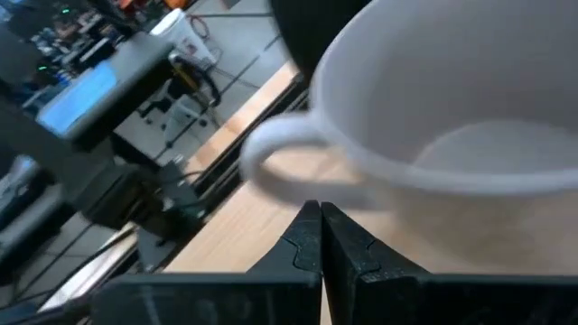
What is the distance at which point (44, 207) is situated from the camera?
728mm

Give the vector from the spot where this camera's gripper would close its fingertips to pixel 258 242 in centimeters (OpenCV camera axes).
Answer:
(-3.4, 3.4, 8.7)

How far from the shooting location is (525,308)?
0.04 metres

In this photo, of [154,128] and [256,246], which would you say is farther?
[154,128]

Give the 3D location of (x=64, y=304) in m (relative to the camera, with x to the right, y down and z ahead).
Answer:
(-0.323, 0.198, 0.410)

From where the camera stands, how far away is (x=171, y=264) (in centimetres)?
22.6

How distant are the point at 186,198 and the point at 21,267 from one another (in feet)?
1.90

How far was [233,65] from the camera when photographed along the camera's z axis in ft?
8.31

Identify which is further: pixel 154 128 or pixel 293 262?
pixel 154 128

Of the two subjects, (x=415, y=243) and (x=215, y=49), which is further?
(x=215, y=49)

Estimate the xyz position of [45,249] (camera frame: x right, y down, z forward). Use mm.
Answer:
(-613, 212, 719)

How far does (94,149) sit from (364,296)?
0.76 meters

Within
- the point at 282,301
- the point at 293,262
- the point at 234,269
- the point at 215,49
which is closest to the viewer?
the point at 282,301

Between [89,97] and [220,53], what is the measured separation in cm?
232.0

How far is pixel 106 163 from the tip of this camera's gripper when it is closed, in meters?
0.36

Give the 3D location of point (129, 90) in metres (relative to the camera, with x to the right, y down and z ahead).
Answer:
(-0.371, -0.166, 0.661)

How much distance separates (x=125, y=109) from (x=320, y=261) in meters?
0.74

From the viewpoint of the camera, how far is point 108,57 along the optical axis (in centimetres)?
92.6

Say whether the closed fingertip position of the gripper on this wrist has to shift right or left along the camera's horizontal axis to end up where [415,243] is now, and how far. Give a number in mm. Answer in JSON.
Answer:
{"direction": "right", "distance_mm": 51}

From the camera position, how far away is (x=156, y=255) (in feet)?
1.43

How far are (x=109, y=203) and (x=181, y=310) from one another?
409 mm

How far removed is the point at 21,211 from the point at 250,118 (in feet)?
2.39

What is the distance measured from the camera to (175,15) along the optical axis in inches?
99.19

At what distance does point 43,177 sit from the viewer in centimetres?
63.2

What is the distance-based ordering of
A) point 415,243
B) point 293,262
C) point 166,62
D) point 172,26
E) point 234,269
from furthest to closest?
point 172,26 > point 166,62 > point 234,269 > point 415,243 > point 293,262

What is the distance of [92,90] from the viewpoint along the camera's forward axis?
0.73m

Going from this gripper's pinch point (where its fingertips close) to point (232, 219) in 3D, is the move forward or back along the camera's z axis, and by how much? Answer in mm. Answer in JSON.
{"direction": "forward", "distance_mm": 111}
